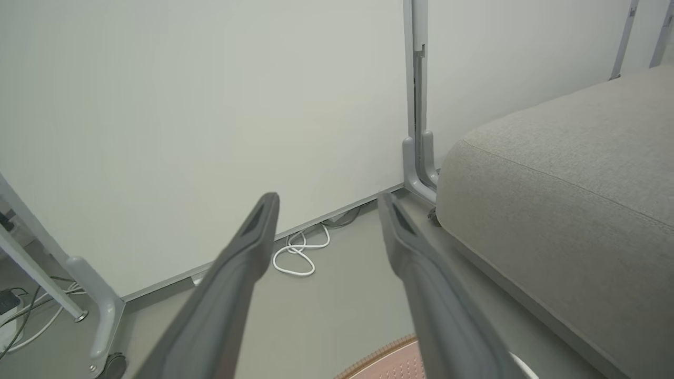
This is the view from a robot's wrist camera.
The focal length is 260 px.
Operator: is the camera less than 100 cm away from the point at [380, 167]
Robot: yep
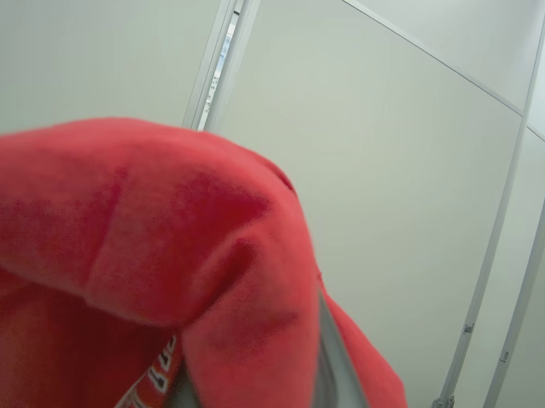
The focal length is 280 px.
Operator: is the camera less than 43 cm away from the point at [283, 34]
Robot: nope
